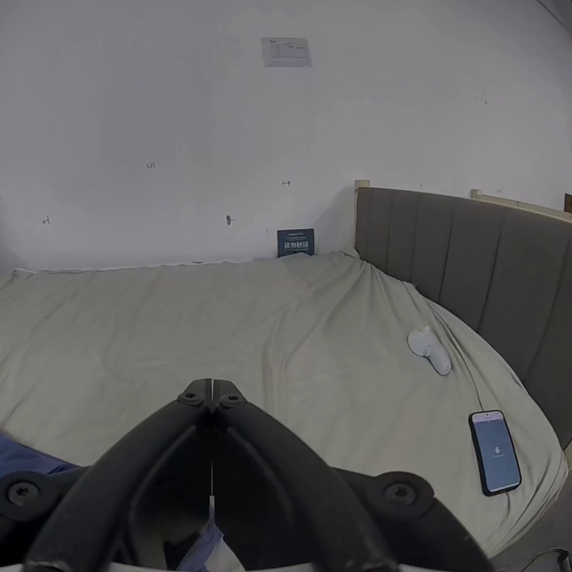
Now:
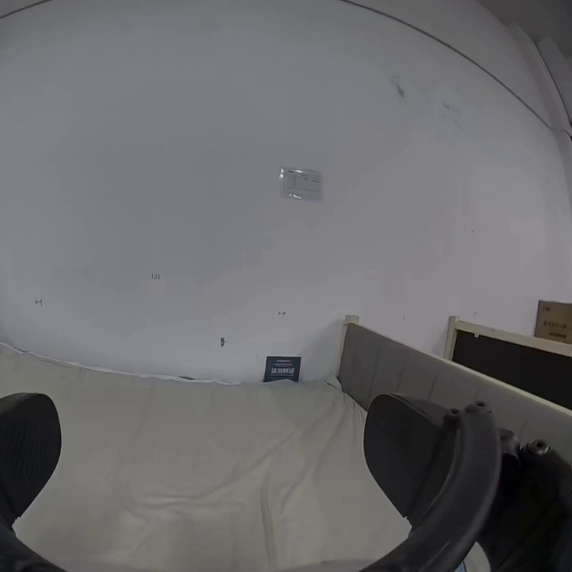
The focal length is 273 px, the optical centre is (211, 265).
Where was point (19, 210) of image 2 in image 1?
[12, 143]
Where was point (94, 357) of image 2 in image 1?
[106, 260]
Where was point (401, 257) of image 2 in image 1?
[409, 121]
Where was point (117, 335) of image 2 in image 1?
[124, 233]
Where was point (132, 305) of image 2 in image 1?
[133, 199]
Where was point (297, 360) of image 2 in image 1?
[310, 233]
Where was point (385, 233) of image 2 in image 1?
[387, 96]
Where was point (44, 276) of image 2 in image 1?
[47, 195]
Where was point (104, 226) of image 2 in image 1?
[93, 131]
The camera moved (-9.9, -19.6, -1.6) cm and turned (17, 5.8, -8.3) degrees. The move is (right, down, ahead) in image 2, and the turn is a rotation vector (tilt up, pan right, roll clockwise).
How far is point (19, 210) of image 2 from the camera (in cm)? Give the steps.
Same point in image 1: (12, 143)
Lens distortion: too large to triangulate
Depth ≈ 127.7 cm
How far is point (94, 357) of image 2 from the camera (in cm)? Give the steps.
Same point in image 1: (106, 260)
Lens distortion: too large to triangulate
Depth ≈ 126.5 cm
